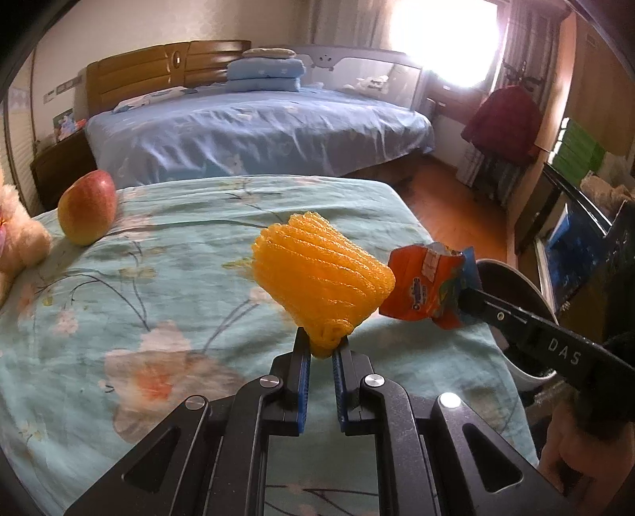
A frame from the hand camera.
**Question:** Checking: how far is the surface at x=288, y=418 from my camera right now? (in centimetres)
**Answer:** That's 6.6 cm.

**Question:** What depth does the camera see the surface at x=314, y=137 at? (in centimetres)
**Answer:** The depth is 57.7 cm.

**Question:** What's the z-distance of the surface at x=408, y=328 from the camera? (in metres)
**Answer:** That's 0.177 m.

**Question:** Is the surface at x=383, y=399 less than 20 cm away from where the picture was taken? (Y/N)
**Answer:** Y

